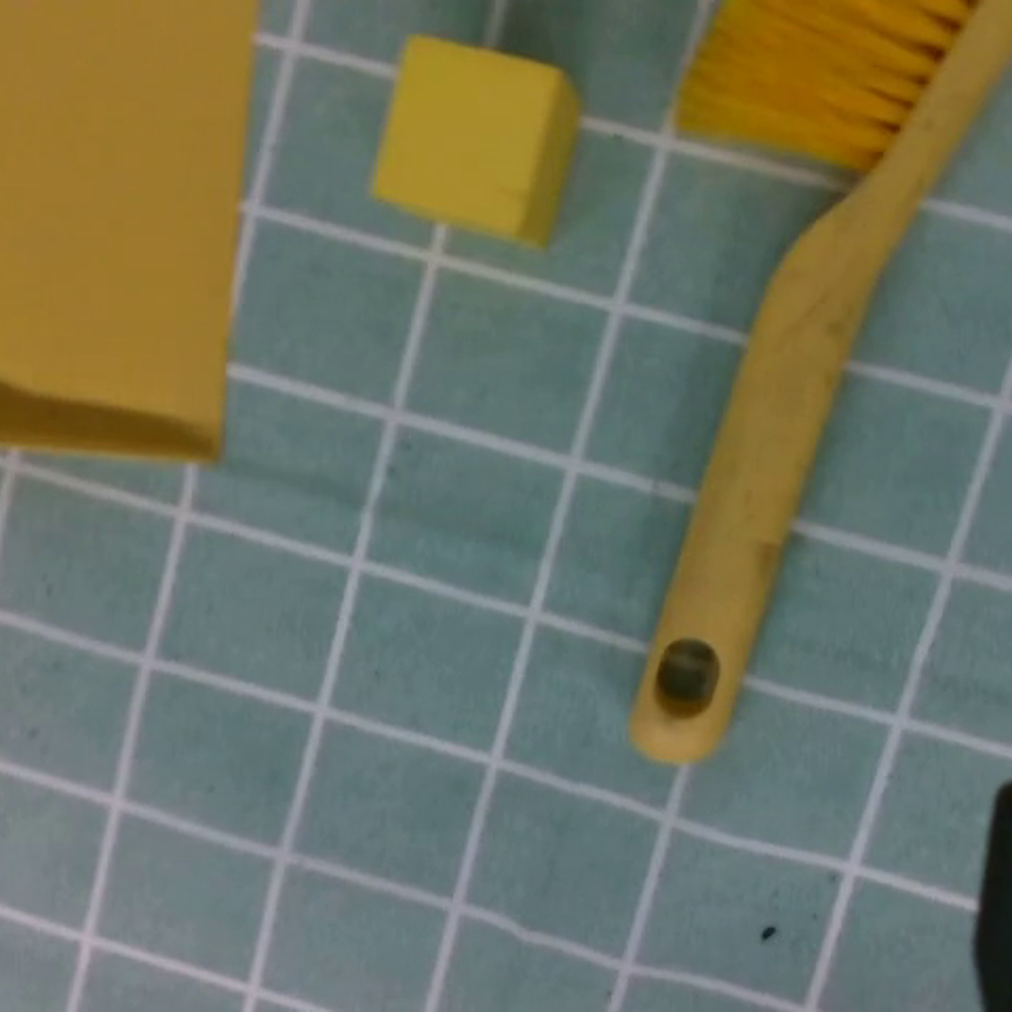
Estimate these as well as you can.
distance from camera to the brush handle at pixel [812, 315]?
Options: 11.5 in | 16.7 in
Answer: 11.5 in
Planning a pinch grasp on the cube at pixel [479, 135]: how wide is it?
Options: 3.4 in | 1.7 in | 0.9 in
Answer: 1.7 in
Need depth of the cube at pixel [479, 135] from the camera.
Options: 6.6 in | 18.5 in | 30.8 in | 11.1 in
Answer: 11.1 in
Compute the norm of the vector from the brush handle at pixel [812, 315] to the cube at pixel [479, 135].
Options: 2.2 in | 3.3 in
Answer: 3.3 in
